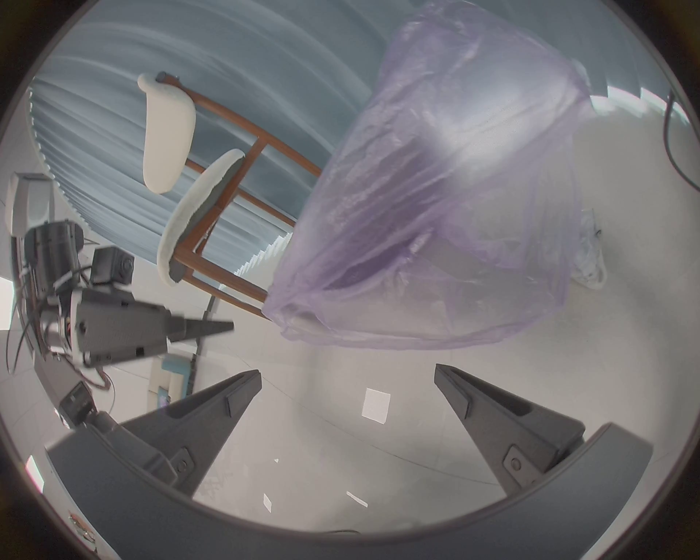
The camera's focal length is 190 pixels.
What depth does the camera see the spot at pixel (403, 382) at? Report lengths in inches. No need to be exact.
12 inches
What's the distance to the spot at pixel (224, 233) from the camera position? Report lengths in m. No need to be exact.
1.08 metres
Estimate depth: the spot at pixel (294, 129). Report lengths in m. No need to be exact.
0.51 metres
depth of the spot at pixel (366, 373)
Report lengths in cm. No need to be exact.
38 centimetres
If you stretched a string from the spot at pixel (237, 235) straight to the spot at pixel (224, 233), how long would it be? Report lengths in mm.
98 millimetres
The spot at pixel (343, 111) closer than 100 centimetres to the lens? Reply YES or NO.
YES
